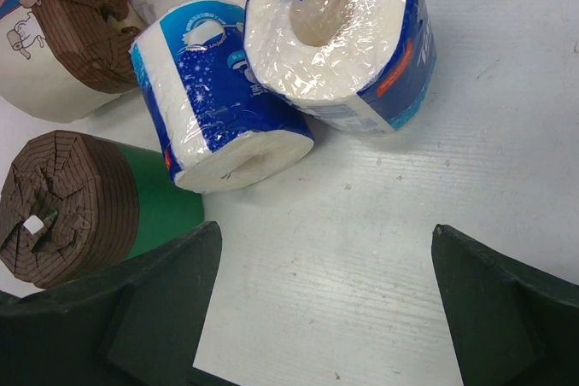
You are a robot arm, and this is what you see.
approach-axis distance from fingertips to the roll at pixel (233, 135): 9cm
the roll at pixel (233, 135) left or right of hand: Left
